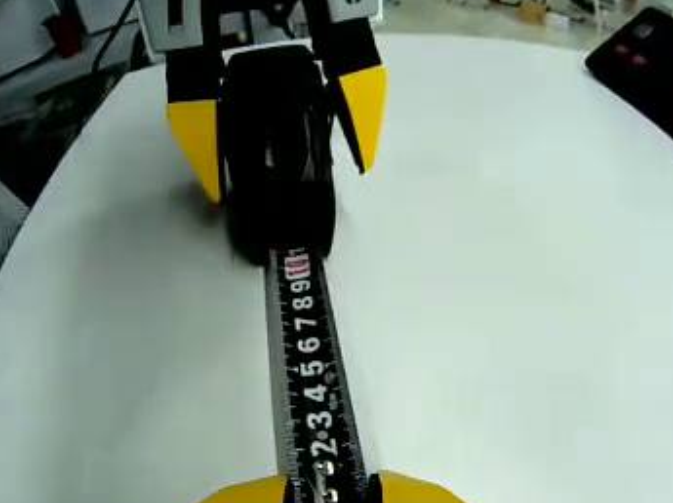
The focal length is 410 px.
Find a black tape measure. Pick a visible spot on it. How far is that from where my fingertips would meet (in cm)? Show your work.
Where the fingertips would meet: pixel (343, 462), depth ≈ 12.5 cm
Black tape measure: pixel (324, 468), depth ≈ 11.6 cm
Ahead = object depth − fingertip depth = 11.6 − 12.5 = -0.9 cm
Right of the fingertips ≈ -0.6 cm
Down from the fingertips ≈ -0.2 cm
Straight-line distance = √(ahead² + right² + down²) = √((-0.9)² + (-0.6)² + (-0.2)²) = 1.1 cm
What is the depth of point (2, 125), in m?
1.115
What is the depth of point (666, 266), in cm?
17.8
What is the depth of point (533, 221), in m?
0.205
